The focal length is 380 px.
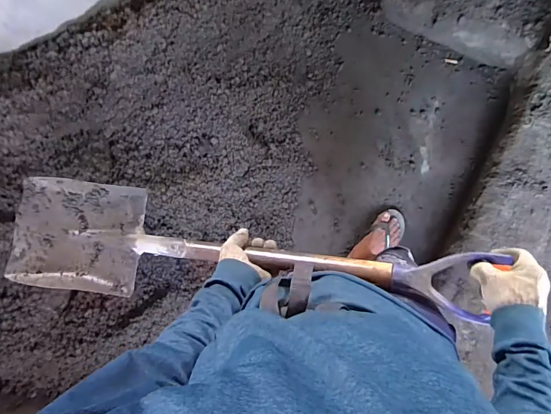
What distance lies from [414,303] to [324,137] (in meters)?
0.84

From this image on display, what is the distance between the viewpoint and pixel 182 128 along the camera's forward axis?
1.23 m

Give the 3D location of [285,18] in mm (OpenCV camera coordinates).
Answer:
(36, -610, 1269)

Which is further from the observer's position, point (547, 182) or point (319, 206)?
point (319, 206)

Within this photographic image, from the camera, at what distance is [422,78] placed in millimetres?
1274

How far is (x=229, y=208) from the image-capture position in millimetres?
1267

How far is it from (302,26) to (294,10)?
0.06 meters

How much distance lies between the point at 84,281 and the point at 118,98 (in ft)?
1.85

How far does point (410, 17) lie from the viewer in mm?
1214

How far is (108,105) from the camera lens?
1111mm

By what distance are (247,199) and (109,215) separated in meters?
0.53

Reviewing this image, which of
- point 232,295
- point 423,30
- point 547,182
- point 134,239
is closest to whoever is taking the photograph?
point 232,295

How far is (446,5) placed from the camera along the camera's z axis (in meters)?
1.16

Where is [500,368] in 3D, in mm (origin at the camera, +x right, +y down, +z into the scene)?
(300, 215, 492)

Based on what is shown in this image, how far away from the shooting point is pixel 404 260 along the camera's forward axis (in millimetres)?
806

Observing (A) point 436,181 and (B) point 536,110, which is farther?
(A) point 436,181

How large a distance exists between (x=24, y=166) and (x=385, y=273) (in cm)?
89.9

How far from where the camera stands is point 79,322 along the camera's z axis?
1.06m

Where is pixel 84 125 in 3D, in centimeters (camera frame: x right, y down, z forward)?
(-51.5, -22.0, 107.3)

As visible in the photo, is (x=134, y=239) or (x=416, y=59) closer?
(x=134, y=239)

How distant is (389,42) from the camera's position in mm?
1302

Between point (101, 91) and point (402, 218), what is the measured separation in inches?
38.72

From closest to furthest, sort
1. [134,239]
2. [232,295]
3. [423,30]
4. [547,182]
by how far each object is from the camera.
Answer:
[232,295], [134,239], [547,182], [423,30]
